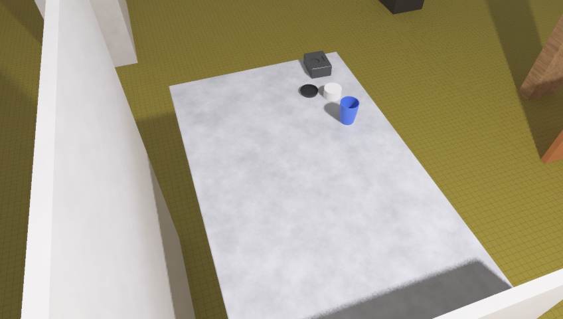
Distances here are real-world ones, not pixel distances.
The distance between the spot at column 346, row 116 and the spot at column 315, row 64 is 24 cm.
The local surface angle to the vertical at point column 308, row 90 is 88°.
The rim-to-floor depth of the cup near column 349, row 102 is 6 cm.
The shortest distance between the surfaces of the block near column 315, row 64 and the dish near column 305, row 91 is 4 cm.
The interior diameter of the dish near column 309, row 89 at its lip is 5 cm.
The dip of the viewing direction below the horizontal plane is 49°.
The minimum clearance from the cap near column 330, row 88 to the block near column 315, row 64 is 7 cm.
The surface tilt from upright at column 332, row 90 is 89°.
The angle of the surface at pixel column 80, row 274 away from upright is 0°.
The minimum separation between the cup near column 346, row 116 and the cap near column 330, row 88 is 6 cm.
